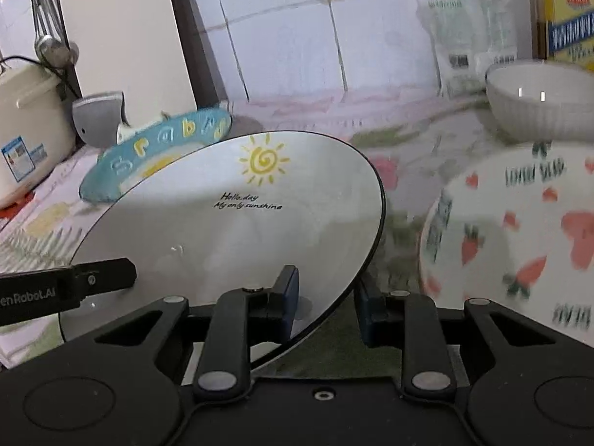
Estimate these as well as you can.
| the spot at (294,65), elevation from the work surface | 44 mm |
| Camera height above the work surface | 163 mm |
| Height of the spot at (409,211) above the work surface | 0 mm |
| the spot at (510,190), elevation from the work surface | 17 mm |
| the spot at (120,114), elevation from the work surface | 47 mm |
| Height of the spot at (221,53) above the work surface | 84 mm |
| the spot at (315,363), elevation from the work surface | 0 mm |
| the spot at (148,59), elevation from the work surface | 115 mm |
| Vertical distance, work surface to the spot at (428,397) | 102 mm |
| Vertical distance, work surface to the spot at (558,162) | 25 mm |
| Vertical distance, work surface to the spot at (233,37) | 102 mm |
